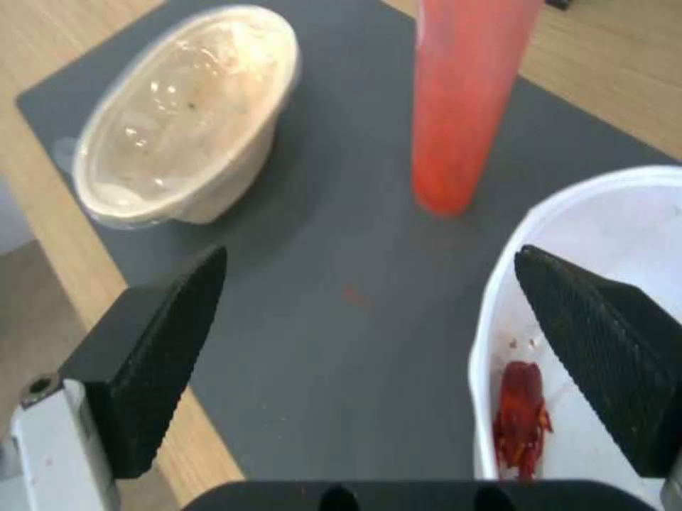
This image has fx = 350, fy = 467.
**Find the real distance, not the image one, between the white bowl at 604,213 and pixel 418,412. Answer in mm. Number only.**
146

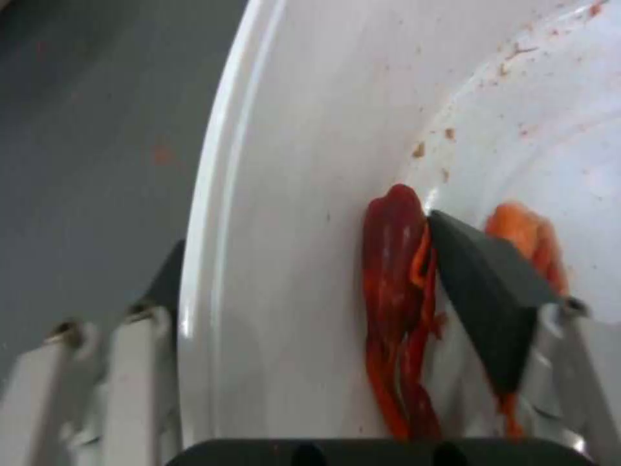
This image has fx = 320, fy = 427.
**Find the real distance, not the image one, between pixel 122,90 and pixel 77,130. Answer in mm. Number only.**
29

